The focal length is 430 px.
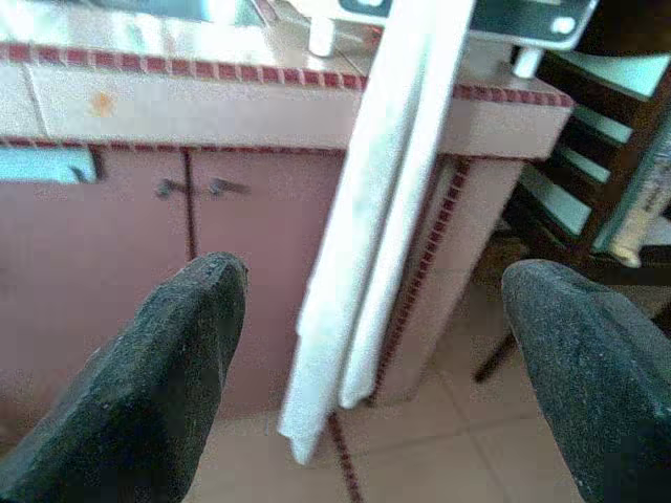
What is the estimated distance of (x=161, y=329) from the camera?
6.6 cm

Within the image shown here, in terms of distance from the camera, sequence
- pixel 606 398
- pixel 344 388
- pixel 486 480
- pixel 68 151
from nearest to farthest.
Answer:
1. pixel 606 398
2. pixel 68 151
3. pixel 344 388
4. pixel 486 480

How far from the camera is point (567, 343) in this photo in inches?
2.96

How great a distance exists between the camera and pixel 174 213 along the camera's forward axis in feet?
1.582

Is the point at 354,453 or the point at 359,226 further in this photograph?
the point at 354,453

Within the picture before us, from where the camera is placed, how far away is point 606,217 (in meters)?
0.693

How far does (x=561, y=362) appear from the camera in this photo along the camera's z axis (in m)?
0.077

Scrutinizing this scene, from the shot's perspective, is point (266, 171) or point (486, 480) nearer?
point (266, 171)

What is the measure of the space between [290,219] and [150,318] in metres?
0.469

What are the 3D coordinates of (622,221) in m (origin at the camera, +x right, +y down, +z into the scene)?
(0.510, -0.040, 0.726)

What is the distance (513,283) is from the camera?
10.0 centimetres

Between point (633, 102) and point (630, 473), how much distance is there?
0.716m

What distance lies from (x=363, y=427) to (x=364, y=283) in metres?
0.520

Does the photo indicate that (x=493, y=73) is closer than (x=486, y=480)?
Yes

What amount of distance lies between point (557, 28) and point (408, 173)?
0.218 metres

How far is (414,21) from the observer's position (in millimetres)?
346

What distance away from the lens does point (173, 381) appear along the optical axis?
0.063 metres

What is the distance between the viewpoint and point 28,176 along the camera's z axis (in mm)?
406

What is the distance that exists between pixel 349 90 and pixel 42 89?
0.815ft

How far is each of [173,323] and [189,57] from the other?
0.344 metres

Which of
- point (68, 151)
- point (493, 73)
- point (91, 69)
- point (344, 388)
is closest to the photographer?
point (91, 69)

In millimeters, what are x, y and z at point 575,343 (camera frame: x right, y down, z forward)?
(43, 18, 73)

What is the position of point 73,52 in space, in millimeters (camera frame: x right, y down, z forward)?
(-199, -148, 319)
